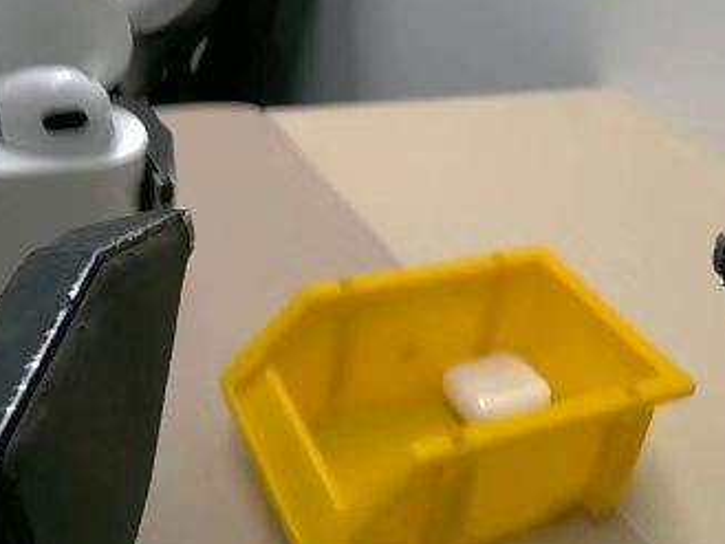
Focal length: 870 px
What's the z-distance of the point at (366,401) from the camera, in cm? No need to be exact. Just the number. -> 44
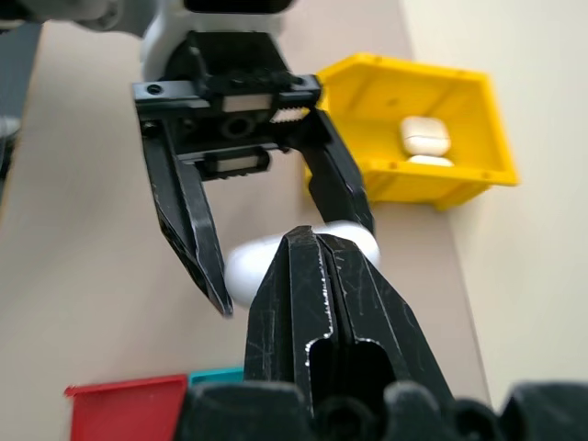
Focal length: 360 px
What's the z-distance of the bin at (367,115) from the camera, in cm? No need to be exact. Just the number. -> 37
